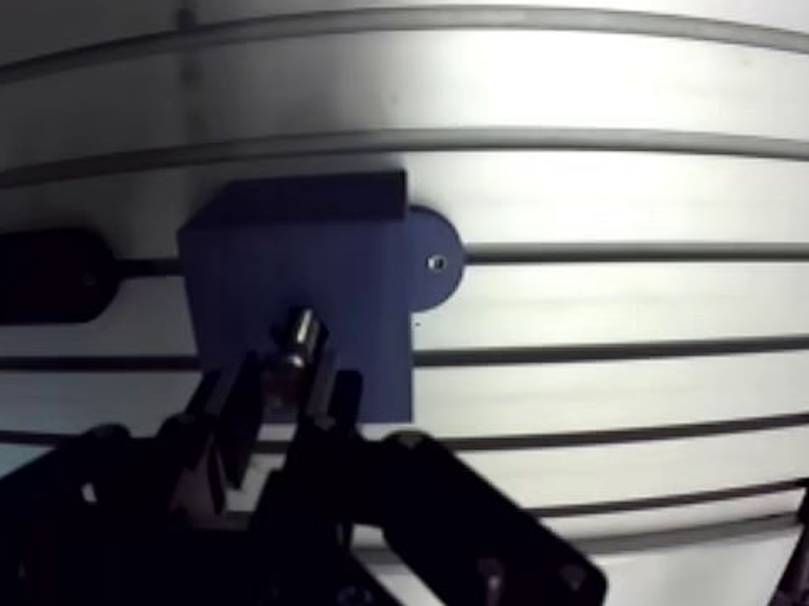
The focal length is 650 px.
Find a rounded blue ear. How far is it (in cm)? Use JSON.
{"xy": [437, 254], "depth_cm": 26.3}
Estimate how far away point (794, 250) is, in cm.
27.3
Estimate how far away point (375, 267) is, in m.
0.203
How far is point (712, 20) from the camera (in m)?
0.228
